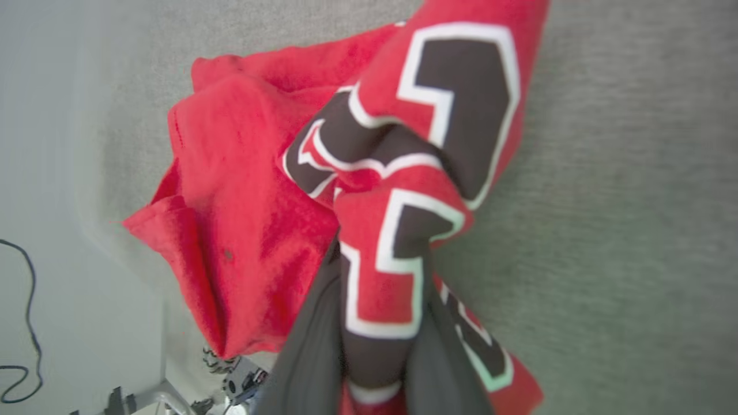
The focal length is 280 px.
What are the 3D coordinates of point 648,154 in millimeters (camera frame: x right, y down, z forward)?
(85, -15, 82)

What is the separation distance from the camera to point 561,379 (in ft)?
0.324

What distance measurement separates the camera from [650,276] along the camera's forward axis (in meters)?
0.085

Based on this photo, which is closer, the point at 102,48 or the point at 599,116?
the point at 599,116

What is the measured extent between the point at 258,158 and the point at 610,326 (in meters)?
0.149

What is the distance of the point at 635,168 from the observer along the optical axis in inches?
3.31

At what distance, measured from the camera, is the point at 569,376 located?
9.8 centimetres

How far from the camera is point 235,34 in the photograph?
166mm

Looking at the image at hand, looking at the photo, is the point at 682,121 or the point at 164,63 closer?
the point at 682,121

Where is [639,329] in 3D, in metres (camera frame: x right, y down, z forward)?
(0.087, 0.040, 0.087)

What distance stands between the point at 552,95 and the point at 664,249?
0.193 feet

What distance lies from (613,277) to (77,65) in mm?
524

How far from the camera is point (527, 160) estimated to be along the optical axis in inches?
3.85

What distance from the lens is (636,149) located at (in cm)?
8.4

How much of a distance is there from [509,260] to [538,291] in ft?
0.047

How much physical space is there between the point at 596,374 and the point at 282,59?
0.185 m

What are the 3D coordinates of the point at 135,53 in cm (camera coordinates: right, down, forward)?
(-19.9, -12.9, 23.4)

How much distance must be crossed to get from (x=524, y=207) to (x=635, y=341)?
55 mm

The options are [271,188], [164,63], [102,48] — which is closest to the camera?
[271,188]

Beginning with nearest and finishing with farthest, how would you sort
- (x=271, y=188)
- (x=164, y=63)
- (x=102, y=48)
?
1. (x=271, y=188)
2. (x=164, y=63)
3. (x=102, y=48)

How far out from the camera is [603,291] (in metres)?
0.091

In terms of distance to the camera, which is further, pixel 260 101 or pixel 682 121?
pixel 260 101

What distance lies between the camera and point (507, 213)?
102 mm
